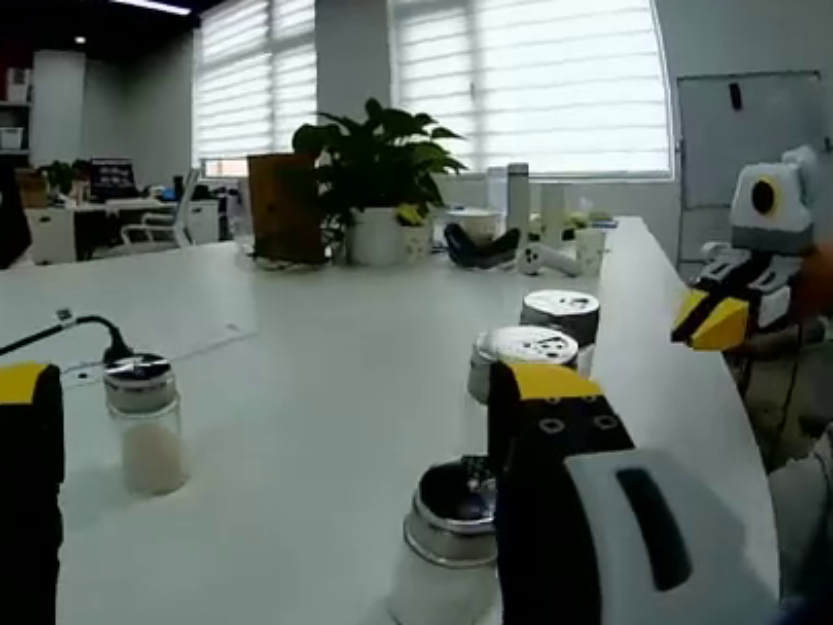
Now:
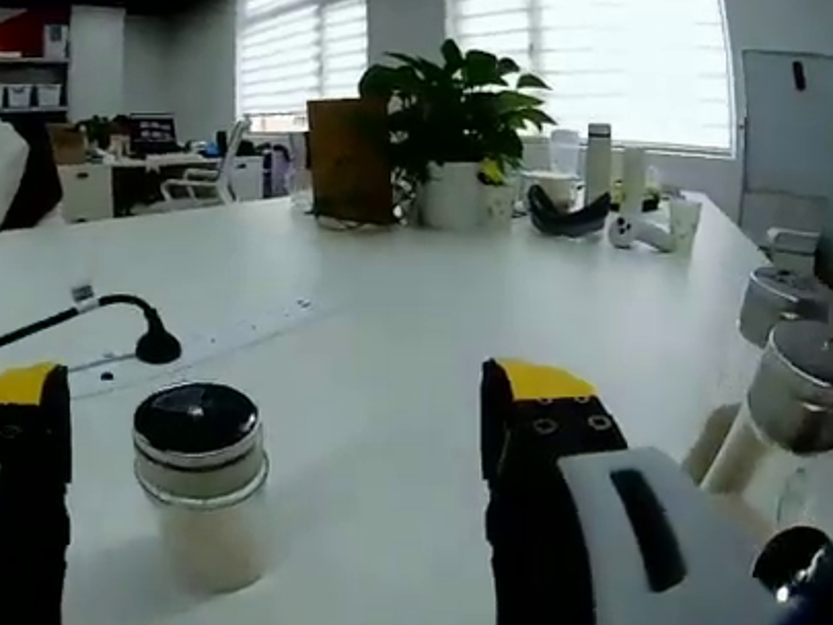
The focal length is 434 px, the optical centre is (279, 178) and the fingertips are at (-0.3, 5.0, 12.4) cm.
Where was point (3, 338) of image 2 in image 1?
out of view
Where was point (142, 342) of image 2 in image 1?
[107, 353]
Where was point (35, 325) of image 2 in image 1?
[23, 341]
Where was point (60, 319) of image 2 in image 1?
[45, 335]
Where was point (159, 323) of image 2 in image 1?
[120, 339]
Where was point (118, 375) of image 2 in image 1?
[90, 375]
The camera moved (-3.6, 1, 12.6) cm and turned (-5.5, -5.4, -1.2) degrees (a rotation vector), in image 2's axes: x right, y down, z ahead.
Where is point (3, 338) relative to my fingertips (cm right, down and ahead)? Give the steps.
Match in image 1: out of view, so can't triangulate
Depth by eye ≈ 23.8 cm
Right of the camera ≈ -18.9 cm
Down from the camera ≈ 11.0 cm
From the fingertips = (right, down, depth) - fingertips = (-18.9, 11.0, 23.8) - (-0.3, 5.0, 12.4) = (-18.6, 6.0, 11.4) cm
Between the fingers? no
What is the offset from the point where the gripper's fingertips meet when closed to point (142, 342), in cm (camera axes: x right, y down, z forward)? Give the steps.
Match in image 1: (107, 353)
Lens distortion: too large to triangulate
Depth by eye ≈ 31.5 cm
Right of the camera ≈ -10.9 cm
Down from the camera ≈ 13.0 cm
From the fingertips = (right, down, depth) - fingertips = (-10.9, 13.0, 31.5) - (-0.3, 5.0, 12.4) = (-10.6, 8.0, 19.1) cm
Between the fingers? no
